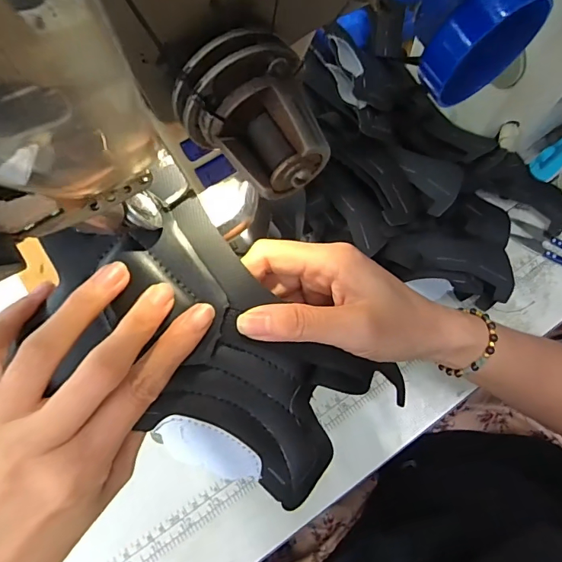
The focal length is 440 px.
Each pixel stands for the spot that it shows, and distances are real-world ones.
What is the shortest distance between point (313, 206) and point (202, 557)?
28.9 cm

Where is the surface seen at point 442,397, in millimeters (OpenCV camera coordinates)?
(142, 102, 362)

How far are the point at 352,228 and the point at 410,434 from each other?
0.179 meters

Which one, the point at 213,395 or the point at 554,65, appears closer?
the point at 213,395

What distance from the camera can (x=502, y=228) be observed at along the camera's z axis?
0.371 metres

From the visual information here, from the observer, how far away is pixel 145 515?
42.1 cm

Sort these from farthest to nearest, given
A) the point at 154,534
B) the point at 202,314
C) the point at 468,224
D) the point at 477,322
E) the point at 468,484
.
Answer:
the point at 468,484 → the point at 154,534 → the point at 468,224 → the point at 477,322 → the point at 202,314

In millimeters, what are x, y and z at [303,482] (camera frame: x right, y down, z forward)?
(13, 100, 219)

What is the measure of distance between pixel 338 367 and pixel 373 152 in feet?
0.578

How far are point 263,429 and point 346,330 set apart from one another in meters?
0.066

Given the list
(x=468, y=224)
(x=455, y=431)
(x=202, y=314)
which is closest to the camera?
(x=202, y=314)

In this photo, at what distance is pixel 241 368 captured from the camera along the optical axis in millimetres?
225

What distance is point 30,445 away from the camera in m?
0.182

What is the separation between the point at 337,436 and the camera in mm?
368

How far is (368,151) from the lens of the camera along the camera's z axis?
317 millimetres

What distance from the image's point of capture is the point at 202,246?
22.6 cm

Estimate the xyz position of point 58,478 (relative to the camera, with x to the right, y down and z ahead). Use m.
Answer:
(-0.081, 0.074, 0.181)

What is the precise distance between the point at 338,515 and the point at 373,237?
0.372 metres

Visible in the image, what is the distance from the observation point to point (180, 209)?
230mm

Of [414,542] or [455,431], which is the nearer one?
[414,542]

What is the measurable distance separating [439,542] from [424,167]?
0.279 m

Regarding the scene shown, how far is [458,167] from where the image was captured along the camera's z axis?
31.7 cm

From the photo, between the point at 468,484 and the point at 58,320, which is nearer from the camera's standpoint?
the point at 58,320
